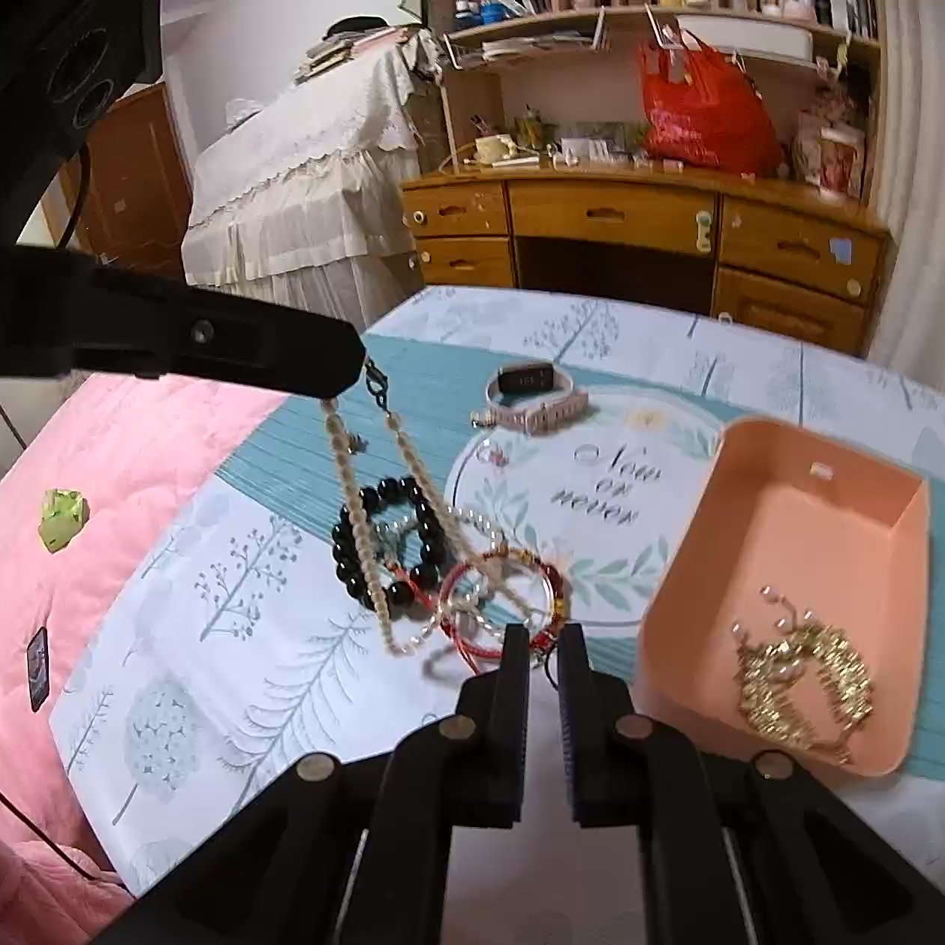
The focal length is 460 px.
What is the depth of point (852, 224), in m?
0.583
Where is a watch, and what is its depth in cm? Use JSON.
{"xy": [521, 377], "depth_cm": 34.1}
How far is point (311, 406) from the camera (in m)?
0.384
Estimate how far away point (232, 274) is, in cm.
138.8
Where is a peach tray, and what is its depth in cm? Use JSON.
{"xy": [808, 516], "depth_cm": 24.9}
